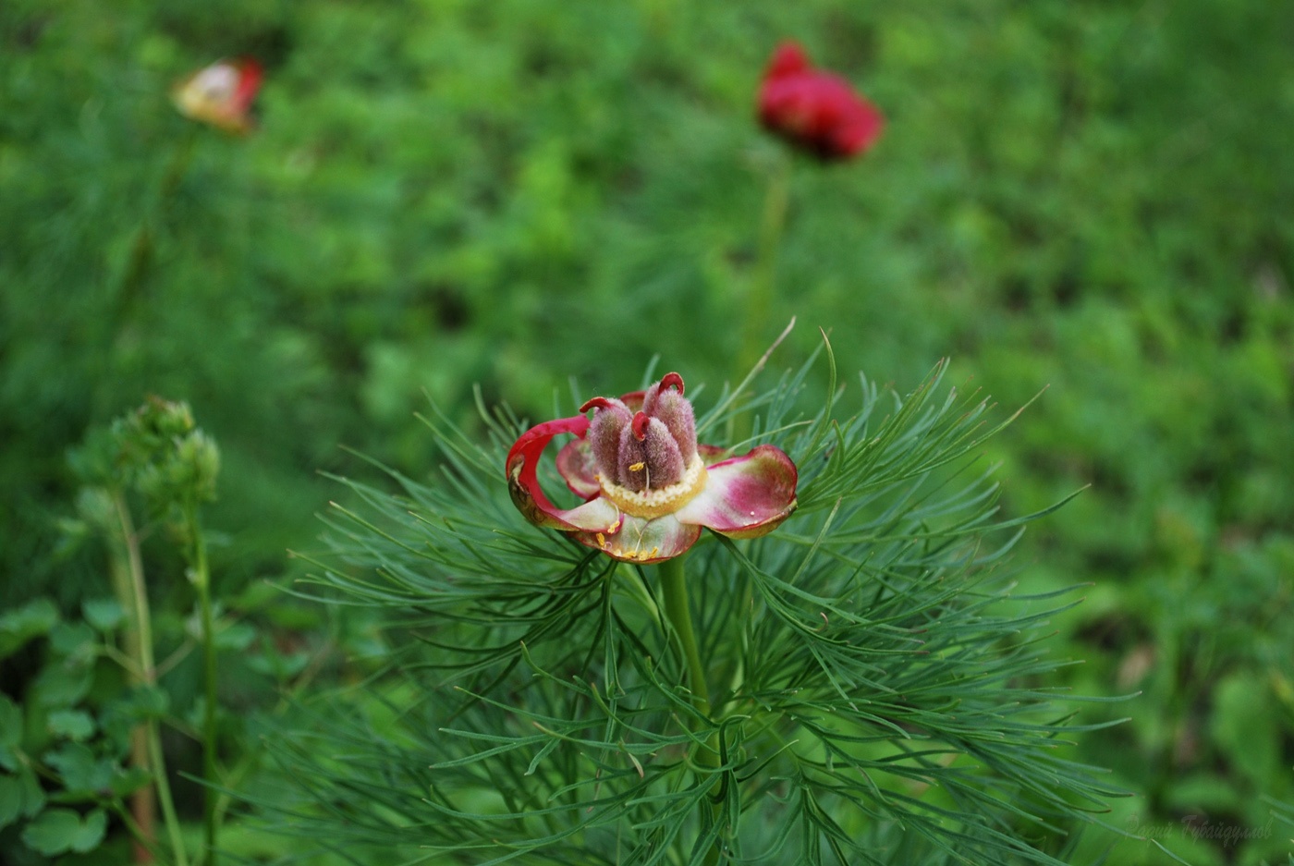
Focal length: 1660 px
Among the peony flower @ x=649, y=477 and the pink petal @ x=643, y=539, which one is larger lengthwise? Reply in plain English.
Larger one: the peony flower.

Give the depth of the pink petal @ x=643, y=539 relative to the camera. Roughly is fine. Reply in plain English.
It's about 0.32 metres away.

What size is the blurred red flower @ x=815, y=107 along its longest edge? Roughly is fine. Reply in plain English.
Looks like 0.06 metres.

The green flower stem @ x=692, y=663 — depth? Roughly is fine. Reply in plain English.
0.34 metres or so.

